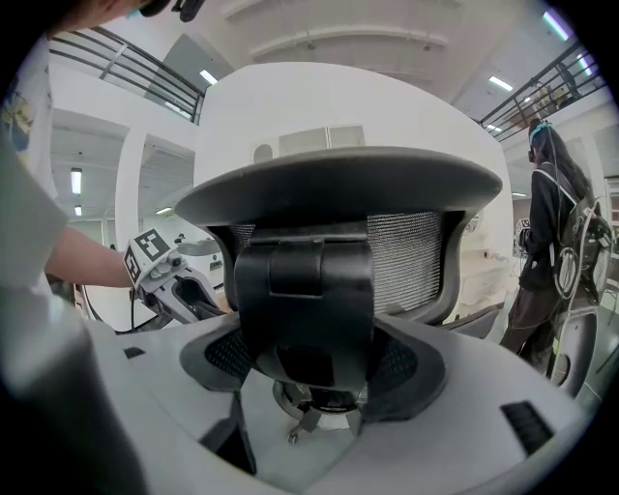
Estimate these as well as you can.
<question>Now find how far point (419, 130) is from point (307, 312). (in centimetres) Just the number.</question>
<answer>153.9</answer>
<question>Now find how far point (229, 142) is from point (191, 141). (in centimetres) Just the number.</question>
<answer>77.9</answer>
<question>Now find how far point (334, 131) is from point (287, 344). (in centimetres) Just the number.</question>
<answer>130.7</answer>
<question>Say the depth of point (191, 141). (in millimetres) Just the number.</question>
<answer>1420</answer>
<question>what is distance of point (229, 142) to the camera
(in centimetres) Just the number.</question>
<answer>133.3</answer>
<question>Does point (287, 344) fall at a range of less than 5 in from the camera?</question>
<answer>yes</answer>
